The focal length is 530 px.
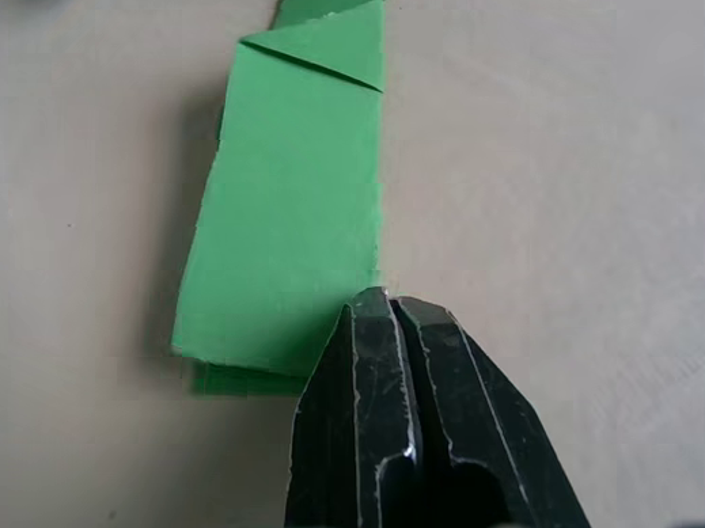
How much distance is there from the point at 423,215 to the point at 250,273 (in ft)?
0.155

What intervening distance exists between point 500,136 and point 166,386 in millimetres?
104

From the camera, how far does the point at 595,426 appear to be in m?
0.103

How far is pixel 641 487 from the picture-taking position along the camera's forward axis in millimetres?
98

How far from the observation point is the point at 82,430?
0.101m

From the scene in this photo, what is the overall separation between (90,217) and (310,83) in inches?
2.44

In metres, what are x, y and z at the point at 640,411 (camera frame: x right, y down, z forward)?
(0.057, 0.029, 0.105)

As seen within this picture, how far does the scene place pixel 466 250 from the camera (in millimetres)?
123

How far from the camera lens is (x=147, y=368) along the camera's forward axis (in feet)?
0.350

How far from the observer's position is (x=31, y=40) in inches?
6.39

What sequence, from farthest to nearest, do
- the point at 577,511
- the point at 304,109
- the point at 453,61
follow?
1. the point at 453,61
2. the point at 304,109
3. the point at 577,511

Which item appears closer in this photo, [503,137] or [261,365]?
[261,365]

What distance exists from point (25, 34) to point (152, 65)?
45 mm

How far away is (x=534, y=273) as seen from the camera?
120 mm

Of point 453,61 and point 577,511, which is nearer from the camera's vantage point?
point 577,511

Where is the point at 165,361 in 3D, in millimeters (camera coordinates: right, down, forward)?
(-37, 20, 107)

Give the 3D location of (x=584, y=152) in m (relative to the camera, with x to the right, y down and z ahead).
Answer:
(0.062, -0.030, 0.141)

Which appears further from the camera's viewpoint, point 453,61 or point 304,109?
point 453,61

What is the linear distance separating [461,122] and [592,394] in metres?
0.078

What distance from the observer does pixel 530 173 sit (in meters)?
0.136

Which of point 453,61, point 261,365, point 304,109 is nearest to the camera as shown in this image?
point 261,365

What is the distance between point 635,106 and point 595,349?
0.081 meters

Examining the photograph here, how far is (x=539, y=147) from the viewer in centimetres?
14.1
